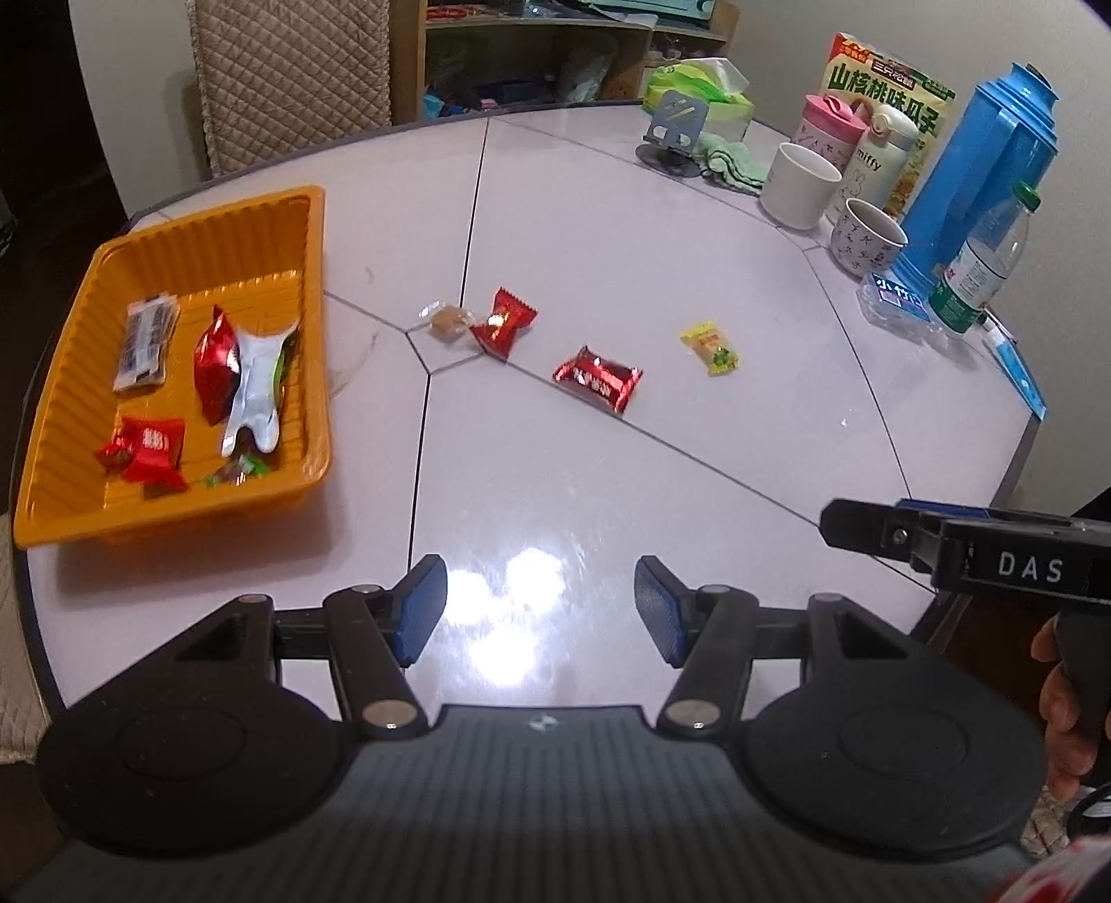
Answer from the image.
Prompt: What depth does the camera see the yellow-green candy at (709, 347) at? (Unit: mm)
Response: I'd estimate 385 mm.

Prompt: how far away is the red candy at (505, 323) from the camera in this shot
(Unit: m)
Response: Somewhere near 0.359 m.

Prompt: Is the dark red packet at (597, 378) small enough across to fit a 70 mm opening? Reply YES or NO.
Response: YES

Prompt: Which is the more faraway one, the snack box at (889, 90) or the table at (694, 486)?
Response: I think the snack box.

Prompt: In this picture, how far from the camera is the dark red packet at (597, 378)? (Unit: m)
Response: It's 0.351 m away.

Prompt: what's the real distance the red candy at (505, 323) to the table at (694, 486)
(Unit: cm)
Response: 17.2 cm

